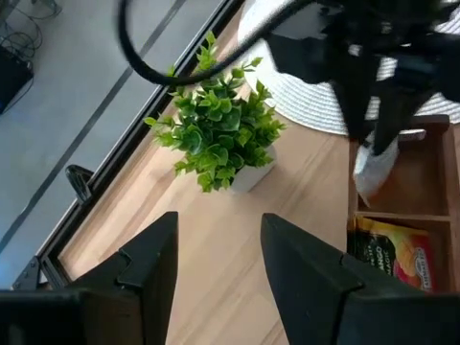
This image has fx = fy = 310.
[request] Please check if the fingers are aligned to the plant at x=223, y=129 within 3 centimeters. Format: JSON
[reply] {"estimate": true}
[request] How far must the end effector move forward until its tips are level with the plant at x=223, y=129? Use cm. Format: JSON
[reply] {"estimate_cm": 17}
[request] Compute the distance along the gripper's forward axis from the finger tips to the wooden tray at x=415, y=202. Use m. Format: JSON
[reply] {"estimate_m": 0.16}
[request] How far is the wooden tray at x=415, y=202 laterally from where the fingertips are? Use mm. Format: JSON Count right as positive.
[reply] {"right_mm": 192}
